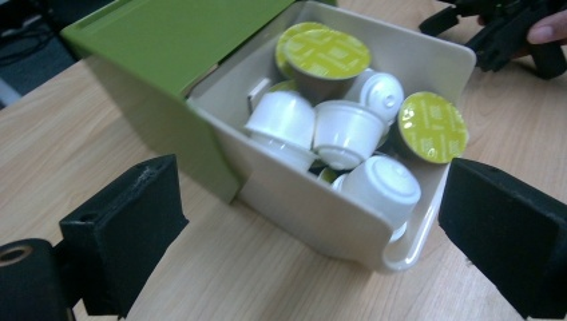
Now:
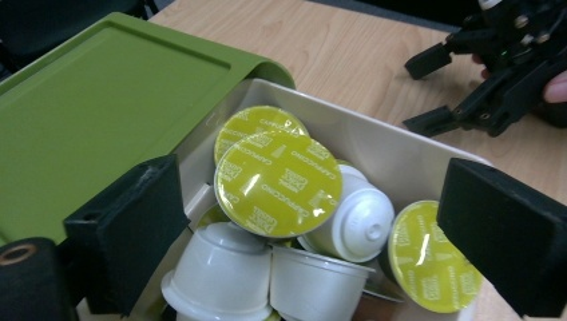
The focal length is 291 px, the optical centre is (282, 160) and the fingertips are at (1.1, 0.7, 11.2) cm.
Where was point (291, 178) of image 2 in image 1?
[337, 51]
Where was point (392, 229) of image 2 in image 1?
[402, 106]
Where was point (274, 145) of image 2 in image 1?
[324, 36]
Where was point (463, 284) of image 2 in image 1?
[450, 147]
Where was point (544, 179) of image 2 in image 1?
[528, 114]
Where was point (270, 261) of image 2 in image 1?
[315, 115]
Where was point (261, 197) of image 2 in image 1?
[317, 59]
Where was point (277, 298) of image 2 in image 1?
[319, 140]
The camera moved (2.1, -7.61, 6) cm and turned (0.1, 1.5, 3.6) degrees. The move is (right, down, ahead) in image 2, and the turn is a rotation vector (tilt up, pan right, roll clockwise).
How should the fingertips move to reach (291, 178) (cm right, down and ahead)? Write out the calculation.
Match in image 1: (337, 51)
Lens distortion: small
With the camera's turn undone = (337, 51) rotated by (-0.1, -1.5, -3.6) degrees = (322, 49)
Shift in y = 49 - 178 = -129 px
Pixels from centre = 49 - 160 = -111 px
Depth = (focal length × move down - pixels from centre × move ahead) / shift = (291 × (-7.61) - (-111) × 6) / (-129) = (-2214.51 - (-666)) / (-129) = -1548.51 / (-129) = 12.0 cm
Right of the camera = (x - centre x) × depth / focal length = (291 - 282) × 12.0 / 291 = 0.4 cm
Down from the camera = (y - centre y) × depth / focal length = (178 - 160) × 12.0 / 291 = 0.7 cm
Offset = (right, down, depth) - fingertips = (0.4, 0.7, 12.0) - (1.1, 0.7, 11.2) = (-0.7, 0.0, 0.8) cm
Is that point where the fingertips would close? maybe
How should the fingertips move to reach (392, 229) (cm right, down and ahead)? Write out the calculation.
Match in image 1: (402, 106)
Lens distortion: small
With the camera's turn undone = (402, 106) rotated by (-0.1, -1.5, -3.6) degrees = (390, 100)
Shift in y = 100 - 229 = -129 px
Pixels from centre = 100 - 160 = -60 px
Depth = (focal length × move down - pixels from centre × move ahead) / shift = (291 × (-7.61) - (-60) × 6) / (-129) = (-2214.51 - (-360)) / (-129) = -1854.51 / (-129) = 14.4 cm
Right of the camera = (x - centre x) × depth / focal length = (392 - 282) × 14.4 / 291 = 5.4 cm
Down from the camera = (y - centre y) × depth / focal length = (229 - 160) × 14.4 / 291 = 3.4 cm
Offset = (right, down, depth) - fingertips = (5.4, 3.4, 14.4) - (1.1, 0.7, 11.2) = (4.3, 2.7, 3.2) cm
Is that point where the fingertips would close? no
